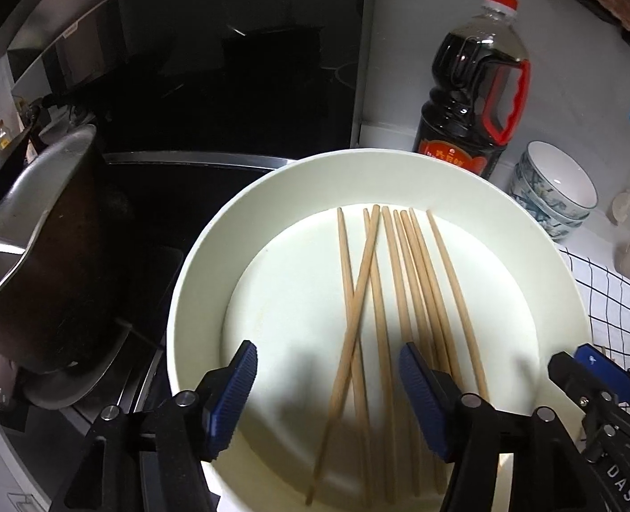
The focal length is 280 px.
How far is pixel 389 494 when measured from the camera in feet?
0.393

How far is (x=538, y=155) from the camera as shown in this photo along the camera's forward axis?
24.1 cm

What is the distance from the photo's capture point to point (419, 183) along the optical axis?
0.239 m

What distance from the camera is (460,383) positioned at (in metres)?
0.162

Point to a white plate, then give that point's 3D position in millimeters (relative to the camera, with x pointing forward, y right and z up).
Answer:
(203, 267), at (168, -72, -7)

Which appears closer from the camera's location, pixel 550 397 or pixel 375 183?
pixel 550 397

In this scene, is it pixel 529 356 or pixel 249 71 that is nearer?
pixel 529 356

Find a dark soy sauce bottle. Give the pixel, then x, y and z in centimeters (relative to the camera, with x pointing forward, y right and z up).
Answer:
[472,102], at (19.8, 14.4, 14.8)

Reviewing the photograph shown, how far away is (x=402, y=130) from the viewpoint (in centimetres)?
34.2

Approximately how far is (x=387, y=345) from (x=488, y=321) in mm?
95

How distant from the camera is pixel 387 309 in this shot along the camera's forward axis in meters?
0.199

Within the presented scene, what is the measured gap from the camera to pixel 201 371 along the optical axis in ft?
0.476

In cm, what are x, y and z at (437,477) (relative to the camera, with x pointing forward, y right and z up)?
(12.4, 8.0, -14.6)

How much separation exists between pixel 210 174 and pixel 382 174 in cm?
23.1

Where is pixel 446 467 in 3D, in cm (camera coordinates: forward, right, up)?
(12.7, 8.7, -14.1)

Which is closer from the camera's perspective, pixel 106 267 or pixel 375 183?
pixel 106 267

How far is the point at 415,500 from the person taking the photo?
11.5 centimetres

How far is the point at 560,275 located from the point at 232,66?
1.258ft

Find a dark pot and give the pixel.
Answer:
(47, 254)

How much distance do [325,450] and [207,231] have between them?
0.159m
